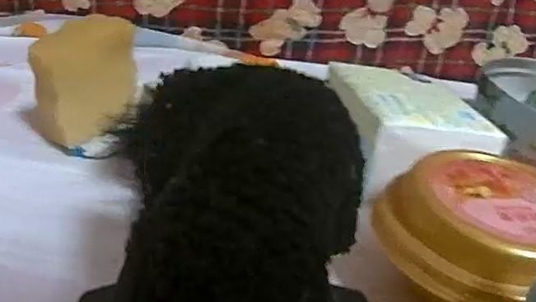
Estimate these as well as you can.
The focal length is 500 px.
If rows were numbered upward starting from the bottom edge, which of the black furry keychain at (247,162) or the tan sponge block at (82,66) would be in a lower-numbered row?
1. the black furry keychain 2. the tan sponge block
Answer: 1
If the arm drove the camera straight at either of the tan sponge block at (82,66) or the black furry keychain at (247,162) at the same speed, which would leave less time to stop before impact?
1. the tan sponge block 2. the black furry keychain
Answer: 2
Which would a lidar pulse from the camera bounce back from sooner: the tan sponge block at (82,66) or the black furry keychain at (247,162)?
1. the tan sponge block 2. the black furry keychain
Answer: 2
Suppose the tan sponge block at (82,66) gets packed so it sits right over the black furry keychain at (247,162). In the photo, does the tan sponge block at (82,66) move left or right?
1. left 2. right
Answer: 2
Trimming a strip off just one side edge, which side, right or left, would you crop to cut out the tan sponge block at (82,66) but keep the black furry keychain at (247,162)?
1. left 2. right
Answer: 1
